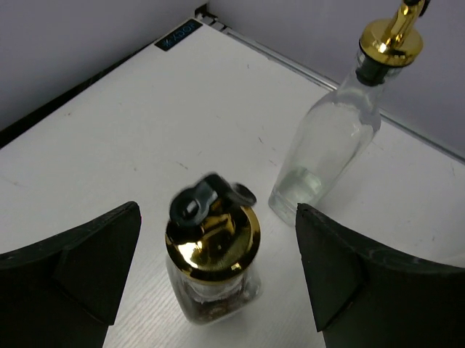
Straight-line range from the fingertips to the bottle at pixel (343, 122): 5.0 inches.
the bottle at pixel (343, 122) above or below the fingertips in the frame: Above.
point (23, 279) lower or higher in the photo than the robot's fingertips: Lower.
